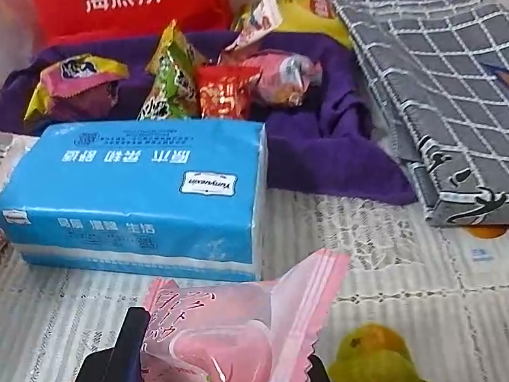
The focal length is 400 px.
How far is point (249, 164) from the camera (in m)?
0.209
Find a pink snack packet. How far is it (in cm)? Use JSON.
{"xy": [225, 354], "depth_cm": 9.1}
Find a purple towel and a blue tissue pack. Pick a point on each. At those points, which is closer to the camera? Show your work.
Purple towel: pixel (319, 152), depth ≈ 25.3 cm
Blue tissue pack: pixel (167, 199), depth ≈ 19.8 cm
Comparison: 19.8 < 25.3
Closer to the camera: blue tissue pack
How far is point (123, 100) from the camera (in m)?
0.385
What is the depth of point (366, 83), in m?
0.358
